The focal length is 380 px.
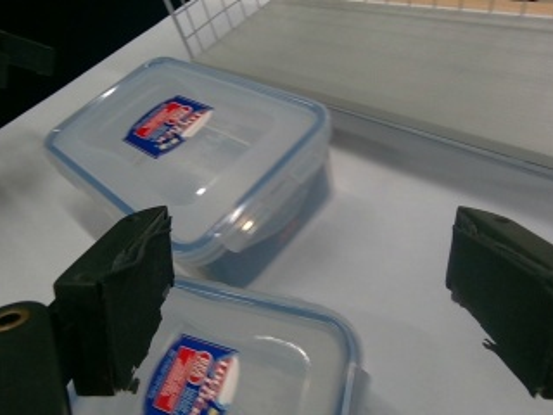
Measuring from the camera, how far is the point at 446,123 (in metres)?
0.261

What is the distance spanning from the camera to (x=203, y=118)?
0.242 meters

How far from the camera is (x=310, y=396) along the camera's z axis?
0.468 ft

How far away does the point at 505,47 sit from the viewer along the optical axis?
29.8 cm

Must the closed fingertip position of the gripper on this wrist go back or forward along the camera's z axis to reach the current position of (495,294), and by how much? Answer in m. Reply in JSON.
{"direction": "back", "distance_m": 0.034}

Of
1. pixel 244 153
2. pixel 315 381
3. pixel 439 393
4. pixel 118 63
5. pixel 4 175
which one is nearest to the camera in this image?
pixel 315 381

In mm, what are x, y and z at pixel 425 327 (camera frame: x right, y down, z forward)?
(78, 63, 196)

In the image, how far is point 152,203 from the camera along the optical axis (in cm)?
20.7

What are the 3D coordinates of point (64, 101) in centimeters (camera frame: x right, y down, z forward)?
(-26.2, -13.2, 46.3)

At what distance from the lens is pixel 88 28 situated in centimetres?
61.8

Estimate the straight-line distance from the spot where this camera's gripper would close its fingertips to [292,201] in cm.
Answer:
10.2

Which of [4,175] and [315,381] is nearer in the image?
[315,381]

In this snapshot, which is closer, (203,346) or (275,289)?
(203,346)

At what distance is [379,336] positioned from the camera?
7.87 inches

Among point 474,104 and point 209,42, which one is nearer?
point 474,104

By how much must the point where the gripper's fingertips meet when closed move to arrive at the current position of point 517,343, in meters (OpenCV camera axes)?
(0.038, 0.020, -0.039)

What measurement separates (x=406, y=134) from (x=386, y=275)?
12.1 cm

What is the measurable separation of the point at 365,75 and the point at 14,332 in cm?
31.6

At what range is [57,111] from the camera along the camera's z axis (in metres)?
0.451

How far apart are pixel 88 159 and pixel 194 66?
4.19 inches

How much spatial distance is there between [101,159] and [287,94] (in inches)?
5.02

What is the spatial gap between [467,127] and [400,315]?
140mm

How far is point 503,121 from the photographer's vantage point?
250 millimetres

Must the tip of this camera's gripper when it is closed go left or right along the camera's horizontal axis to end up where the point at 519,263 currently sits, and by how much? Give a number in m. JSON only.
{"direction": "right", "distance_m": 0.038}

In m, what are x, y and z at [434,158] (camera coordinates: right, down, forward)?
(0.112, -0.035, 0.264)

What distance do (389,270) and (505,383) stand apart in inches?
3.01

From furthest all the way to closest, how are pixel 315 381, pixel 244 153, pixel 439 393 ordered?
pixel 244 153
pixel 439 393
pixel 315 381
